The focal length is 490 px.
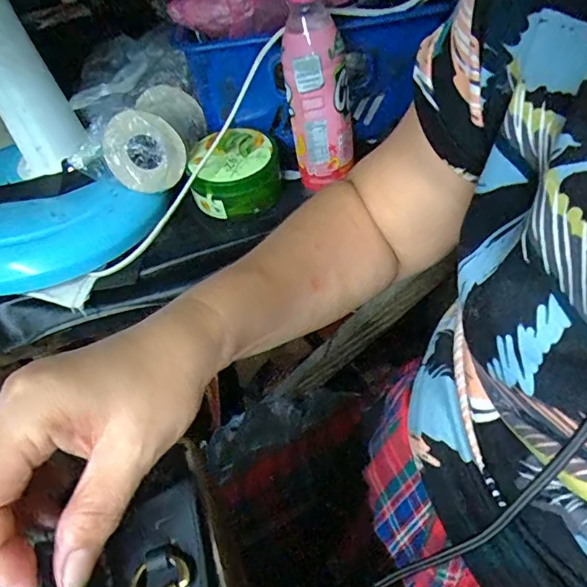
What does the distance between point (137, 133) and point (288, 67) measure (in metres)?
0.17

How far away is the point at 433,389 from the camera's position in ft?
0.98

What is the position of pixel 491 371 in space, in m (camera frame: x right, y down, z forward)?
(0.094, 0.037, 0.232)

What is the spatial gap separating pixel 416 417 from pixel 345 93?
334 mm

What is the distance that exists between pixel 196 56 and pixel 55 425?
1.488 ft

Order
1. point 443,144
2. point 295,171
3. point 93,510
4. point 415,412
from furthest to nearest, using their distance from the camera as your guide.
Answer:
1. point 295,171
2. point 415,412
3. point 443,144
4. point 93,510

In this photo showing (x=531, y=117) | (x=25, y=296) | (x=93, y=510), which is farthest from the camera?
(x=25, y=296)

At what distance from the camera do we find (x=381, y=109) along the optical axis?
0.57 m

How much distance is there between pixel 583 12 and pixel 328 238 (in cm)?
17.3

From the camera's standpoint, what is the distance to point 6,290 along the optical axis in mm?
480

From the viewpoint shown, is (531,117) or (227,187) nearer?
(531,117)

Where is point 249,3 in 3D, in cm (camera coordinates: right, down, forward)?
(-4.7, -30.9, 51.8)

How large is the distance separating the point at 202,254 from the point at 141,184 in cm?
10.2

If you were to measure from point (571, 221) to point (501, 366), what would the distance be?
2.80 inches

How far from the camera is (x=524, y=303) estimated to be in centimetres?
21.3

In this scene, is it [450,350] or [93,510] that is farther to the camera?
[450,350]

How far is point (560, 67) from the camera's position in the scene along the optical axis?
0.19m

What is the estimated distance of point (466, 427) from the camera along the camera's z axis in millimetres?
269

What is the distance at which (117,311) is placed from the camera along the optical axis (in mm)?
520

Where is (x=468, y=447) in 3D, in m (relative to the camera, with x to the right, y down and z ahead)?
(0.094, 0.083, 0.261)

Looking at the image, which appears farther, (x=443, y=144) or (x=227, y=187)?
(x=227, y=187)

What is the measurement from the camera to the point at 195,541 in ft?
0.69

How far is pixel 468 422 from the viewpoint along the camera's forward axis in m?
0.27
